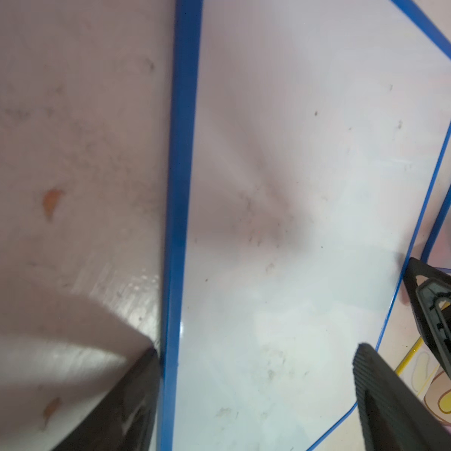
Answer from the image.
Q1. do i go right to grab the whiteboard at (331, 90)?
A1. Yes.

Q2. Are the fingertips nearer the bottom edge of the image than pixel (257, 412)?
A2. No.

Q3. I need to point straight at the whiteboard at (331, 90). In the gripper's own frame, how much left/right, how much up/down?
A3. Right by 3.4 cm, then up by 8.7 cm.

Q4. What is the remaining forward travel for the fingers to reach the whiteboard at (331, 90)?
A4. 5.2 cm.

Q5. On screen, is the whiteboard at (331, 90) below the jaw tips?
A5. No.

